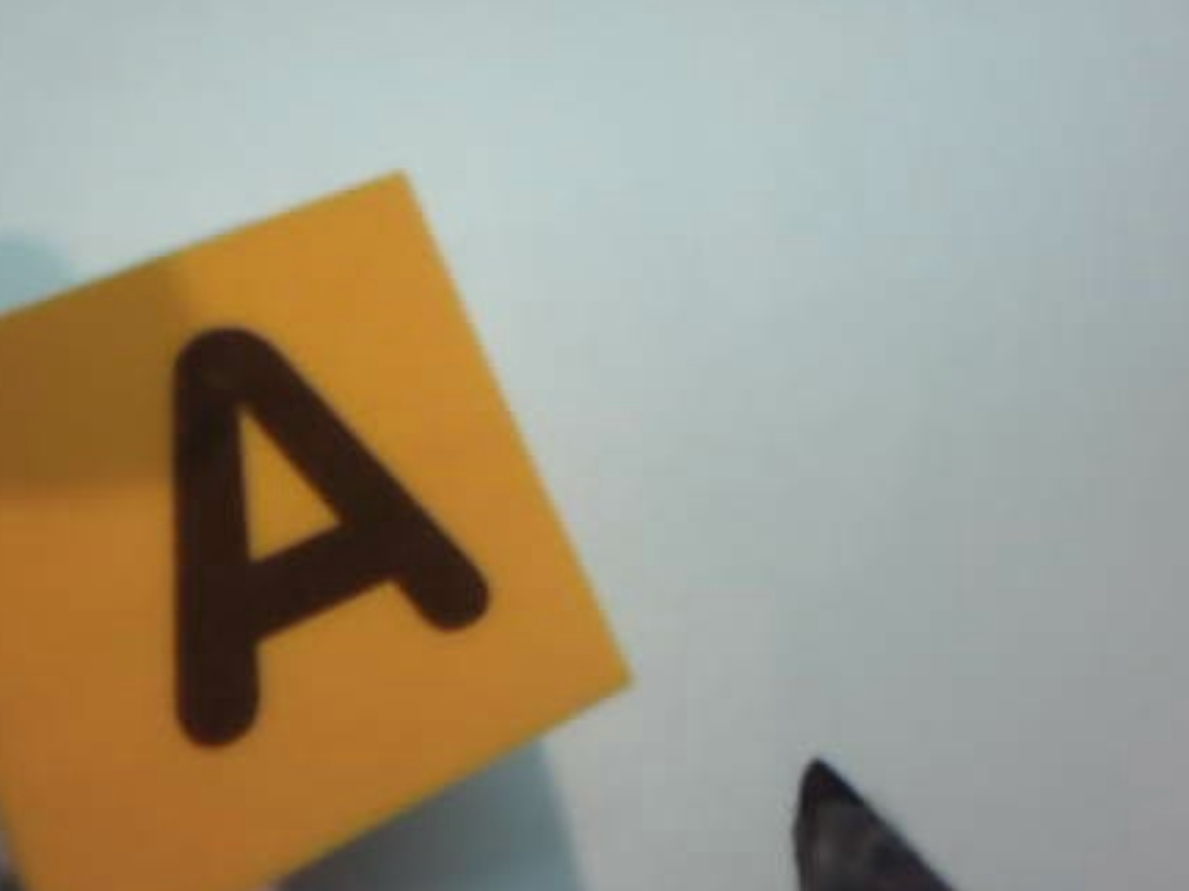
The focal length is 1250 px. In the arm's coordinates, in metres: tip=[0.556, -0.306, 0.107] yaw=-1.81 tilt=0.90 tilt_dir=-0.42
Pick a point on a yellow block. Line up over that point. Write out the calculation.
Yellow block: pixel (244, 558)
Where the gripper would land: (323, 806)
Gap right in the image ~ -0.007 m
Gap up in the image ~ 0.018 m
Image right, in the arm's axes = (cos(yaw), sin(yaw)) = (cos(-1.81), sin(-1.81)) = (-0.237, -0.972)
Image up, in the arm's axes = (-sin(yaw), cos(yaw)) = (0.972, -0.237)
Move = gap right * image right + gap up * image up = -0.007 * (-0.237, -0.972) + 0.018 * (0.972, -0.237) = (0.019, 0.003) m
Goal = tip + move = (0.556, -0.306) + (0.019, 0.003) = (0.575, -0.303) m
Length of the move = sqrt(0.019**2 + 0.003**2) = 0.019 m
Already lined up (within 0.02 m)? 0.019 < 0.02, so yes
